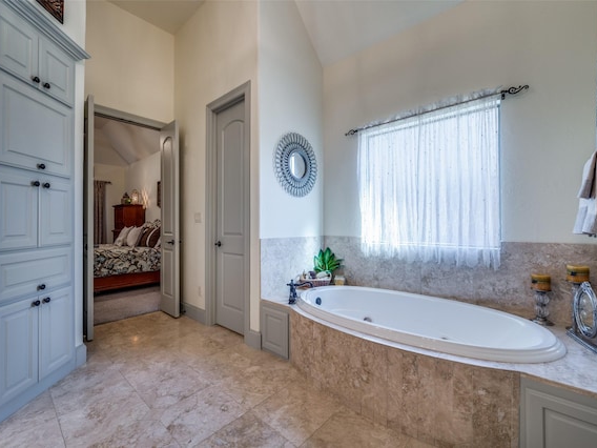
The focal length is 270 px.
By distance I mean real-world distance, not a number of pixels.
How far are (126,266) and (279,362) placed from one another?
11.3ft

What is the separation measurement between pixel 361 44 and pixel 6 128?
3013mm

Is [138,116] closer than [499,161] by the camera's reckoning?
No

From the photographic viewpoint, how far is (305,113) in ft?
9.77

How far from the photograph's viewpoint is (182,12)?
318cm

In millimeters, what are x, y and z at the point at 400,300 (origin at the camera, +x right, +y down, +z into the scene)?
(890, 670, 2420)

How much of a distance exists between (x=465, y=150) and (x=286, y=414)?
2308 millimetres

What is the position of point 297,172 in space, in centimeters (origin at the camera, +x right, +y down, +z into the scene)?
(-1, -53, 285)

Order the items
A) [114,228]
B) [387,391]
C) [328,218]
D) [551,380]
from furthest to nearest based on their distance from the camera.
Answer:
[114,228], [328,218], [387,391], [551,380]

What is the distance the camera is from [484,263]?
2.16 meters

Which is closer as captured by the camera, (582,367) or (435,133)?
(582,367)

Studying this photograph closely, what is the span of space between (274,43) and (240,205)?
1602mm

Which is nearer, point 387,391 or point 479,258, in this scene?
point 387,391

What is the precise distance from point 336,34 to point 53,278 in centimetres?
339

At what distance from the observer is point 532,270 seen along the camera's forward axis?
2022 mm

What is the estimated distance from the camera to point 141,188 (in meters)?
6.64

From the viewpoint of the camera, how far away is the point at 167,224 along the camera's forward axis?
3.34 m

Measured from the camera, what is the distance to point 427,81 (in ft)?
8.10

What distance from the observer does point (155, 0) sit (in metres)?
2.99

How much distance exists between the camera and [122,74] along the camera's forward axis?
10.2 ft

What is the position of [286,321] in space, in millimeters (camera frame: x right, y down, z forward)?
(-107, 800, 2228)

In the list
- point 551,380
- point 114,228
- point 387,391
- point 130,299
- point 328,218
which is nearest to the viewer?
point 551,380

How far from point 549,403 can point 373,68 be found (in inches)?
113
